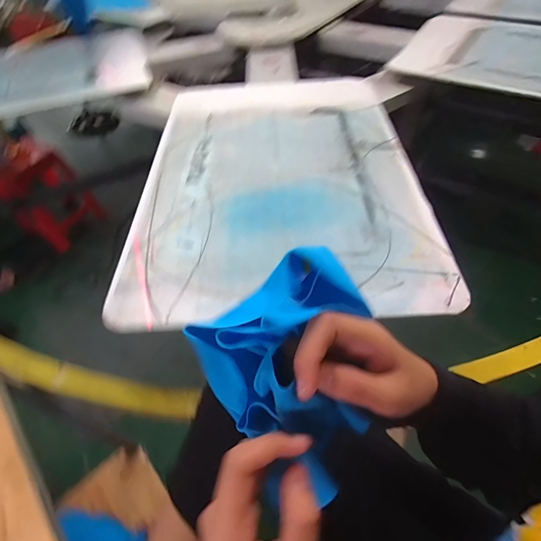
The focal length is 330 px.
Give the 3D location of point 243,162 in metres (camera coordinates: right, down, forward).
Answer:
(-0.066, -0.263, 0.805)

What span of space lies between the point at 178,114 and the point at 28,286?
1315mm

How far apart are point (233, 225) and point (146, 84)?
0.79 m

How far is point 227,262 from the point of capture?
61.2 centimetres

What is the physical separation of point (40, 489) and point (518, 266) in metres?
1.86

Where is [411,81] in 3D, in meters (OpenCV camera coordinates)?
(0.459, -0.617, 1.081)

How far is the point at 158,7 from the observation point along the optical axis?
1475 millimetres

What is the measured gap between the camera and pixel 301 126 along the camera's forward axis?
874mm

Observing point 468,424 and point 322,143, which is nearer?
point 468,424

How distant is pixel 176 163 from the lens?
2.583ft

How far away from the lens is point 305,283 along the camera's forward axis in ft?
0.83

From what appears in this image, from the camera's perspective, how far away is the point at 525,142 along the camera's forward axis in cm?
159.4

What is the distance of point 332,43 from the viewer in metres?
1.36

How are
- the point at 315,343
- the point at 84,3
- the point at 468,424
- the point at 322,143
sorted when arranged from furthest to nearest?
the point at 84,3 → the point at 322,143 → the point at 468,424 → the point at 315,343

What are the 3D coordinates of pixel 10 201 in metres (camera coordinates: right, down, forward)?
(-1.286, -0.339, 1.635)

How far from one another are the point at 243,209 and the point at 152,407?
0.41 metres

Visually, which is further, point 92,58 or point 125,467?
point 92,58

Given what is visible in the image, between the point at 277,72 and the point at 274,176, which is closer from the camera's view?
the point at 274,176

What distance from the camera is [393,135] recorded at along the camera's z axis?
0.83m

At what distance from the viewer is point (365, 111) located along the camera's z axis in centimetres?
88.2

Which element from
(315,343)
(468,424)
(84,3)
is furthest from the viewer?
(84,3)

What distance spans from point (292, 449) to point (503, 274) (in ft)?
5.64

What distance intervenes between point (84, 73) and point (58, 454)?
1.30 metres
